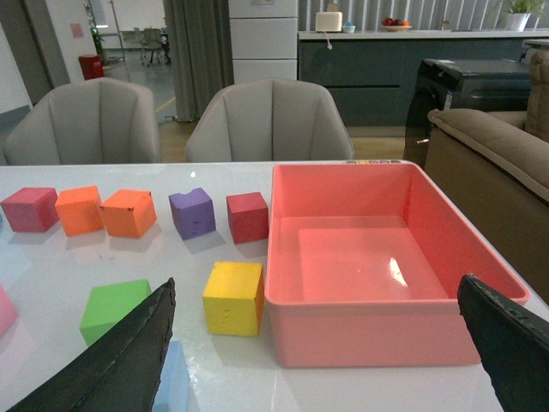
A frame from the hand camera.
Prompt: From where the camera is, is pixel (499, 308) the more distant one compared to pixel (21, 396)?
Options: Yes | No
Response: No

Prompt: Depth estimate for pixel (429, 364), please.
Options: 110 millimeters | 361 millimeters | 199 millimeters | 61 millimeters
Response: 361 millimeters

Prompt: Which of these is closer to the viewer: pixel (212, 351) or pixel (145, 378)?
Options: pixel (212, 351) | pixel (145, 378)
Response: pixel (145, 378)

